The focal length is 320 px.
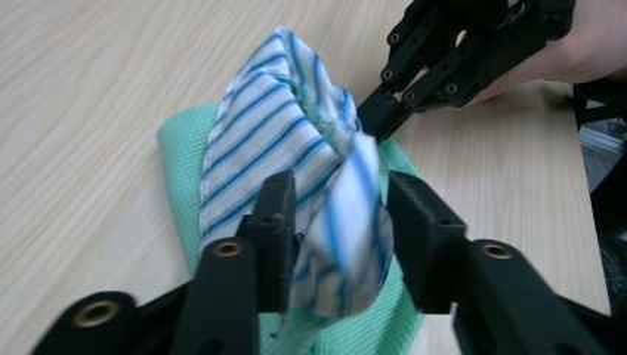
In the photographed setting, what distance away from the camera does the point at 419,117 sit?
0.25 meters

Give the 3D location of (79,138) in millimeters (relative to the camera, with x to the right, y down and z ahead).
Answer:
(-145, -24, 197)

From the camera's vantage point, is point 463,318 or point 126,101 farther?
point 126,101

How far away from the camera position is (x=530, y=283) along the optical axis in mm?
59

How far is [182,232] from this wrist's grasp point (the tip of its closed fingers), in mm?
98

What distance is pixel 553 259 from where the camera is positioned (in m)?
0.20

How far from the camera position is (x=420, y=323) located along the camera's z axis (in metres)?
0.16

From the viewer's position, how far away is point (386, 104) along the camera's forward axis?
19.2 cm

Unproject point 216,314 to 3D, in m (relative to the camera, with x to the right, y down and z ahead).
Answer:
(-0.016, 0.022, 0.052)

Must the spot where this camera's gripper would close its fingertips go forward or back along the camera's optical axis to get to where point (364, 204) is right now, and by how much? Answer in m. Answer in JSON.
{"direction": "back", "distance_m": 0.019}

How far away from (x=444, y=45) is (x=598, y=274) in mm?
172

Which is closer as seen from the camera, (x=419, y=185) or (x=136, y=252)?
(x=419, y=185)

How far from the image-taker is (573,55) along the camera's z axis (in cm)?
18.7

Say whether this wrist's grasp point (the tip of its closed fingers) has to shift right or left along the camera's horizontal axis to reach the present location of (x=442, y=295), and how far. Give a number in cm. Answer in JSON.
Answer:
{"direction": "right", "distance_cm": 2.1}

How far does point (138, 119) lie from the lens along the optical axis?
210 mm

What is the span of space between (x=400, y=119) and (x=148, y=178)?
0.15 meters

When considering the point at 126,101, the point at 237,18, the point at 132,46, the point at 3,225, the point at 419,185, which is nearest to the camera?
the point at 419,185

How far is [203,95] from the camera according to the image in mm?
229

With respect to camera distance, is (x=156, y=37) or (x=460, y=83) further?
(x=156, y=37)

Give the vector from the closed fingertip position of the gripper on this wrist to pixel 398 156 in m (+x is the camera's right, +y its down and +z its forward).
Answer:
(0.047, -0.022, 0.100)

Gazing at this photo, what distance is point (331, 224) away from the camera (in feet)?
0.30

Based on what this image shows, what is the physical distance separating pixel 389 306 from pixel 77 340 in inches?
5.87

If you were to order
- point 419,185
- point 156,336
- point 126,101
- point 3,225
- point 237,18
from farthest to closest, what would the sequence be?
point 237,18 > point 126,101 > point 3,225 > point 419,185 > point 156,336

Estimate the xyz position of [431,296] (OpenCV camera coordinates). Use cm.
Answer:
(2.8, 2.9, 7.7)

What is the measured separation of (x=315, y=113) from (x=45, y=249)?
0.15 meters

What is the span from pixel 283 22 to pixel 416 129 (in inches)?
6.02

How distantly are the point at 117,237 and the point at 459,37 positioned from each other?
222 mm
